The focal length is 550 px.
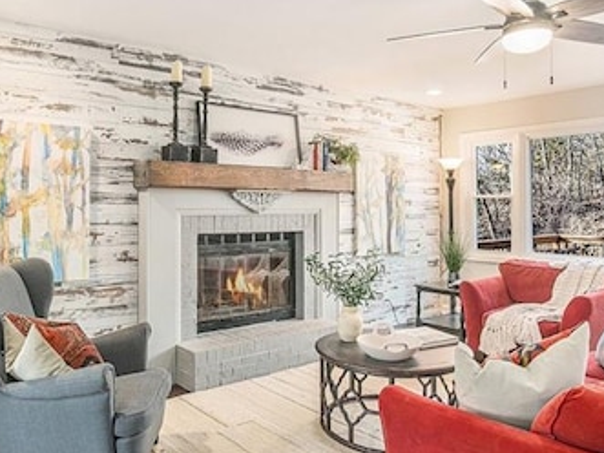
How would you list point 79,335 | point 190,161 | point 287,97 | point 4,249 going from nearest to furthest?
point 79,335, point 4,249, point 190,161, point 287,97

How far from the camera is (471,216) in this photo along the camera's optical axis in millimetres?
6329

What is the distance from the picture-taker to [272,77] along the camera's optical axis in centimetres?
489

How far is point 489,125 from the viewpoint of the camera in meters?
6.08

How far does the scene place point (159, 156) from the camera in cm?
419

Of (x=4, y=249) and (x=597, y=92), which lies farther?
(x=597, y=92)

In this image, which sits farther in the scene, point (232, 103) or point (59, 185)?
point (232, 103)

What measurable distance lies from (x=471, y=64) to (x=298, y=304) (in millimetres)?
2526

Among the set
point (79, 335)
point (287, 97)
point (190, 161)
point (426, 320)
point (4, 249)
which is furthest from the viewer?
point (426, 320)

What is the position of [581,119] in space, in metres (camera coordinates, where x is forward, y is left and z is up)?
(5.37, -2.69, 1.04)

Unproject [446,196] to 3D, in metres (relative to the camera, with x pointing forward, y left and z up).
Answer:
(6.53, -1.69, 0.36)

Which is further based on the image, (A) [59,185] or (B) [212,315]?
(B) [212,315]

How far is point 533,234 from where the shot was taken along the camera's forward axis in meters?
5.89

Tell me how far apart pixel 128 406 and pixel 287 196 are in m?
2.66

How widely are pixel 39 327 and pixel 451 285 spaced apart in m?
4.16

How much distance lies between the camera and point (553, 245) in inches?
228

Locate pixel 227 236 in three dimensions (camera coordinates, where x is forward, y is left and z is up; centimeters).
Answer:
(459, 63, -8)

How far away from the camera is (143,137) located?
410 cm

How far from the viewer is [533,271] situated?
458cm

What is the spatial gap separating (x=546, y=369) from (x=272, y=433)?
1.92m

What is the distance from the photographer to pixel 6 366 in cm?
251

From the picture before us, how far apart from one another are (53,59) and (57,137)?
21.1 inches

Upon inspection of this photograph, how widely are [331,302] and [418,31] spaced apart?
2549 mm
